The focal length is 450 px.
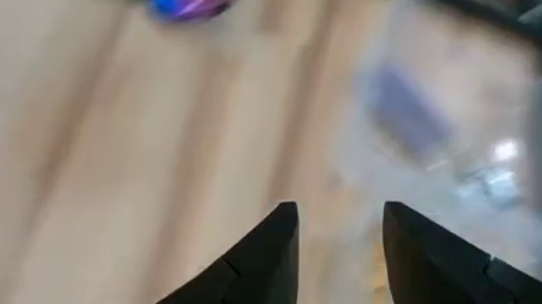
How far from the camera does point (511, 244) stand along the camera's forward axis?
362mm

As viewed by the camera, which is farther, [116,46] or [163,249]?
[116,46]

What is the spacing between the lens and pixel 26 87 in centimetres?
31.1

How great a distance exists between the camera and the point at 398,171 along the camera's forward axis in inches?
14.17

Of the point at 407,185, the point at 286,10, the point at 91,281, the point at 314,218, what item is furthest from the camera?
the point at 286,10

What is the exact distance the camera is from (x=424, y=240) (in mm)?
82

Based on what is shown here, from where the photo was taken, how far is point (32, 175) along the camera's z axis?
0.969 ft

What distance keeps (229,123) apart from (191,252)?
9.8cm

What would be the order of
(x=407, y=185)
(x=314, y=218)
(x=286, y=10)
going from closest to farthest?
1. (x=314, y=218)
2. (x=407, y=185)
3. (x=286, y=10)

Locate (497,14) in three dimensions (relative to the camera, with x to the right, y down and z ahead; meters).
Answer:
(0.232, -0.141, 0.435)

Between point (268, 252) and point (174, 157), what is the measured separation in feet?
0.83

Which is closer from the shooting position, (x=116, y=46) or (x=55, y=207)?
(x=55, y=207)

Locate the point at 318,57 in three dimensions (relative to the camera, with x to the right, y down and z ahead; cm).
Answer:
(4.1, -8.1, 37.7)

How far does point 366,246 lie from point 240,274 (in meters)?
0.28

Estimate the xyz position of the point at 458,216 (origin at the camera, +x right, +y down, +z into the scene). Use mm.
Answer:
(156, 54, 360)

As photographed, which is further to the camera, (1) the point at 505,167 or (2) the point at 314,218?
(1) the point at 505,167

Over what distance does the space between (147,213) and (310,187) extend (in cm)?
11.7

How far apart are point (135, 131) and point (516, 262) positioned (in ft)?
1.05

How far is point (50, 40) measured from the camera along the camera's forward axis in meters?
0.33

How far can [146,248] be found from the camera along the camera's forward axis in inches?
11.74

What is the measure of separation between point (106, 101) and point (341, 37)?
20.1 centimetres

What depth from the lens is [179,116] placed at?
33.1 centimetres

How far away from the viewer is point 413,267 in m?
0.08
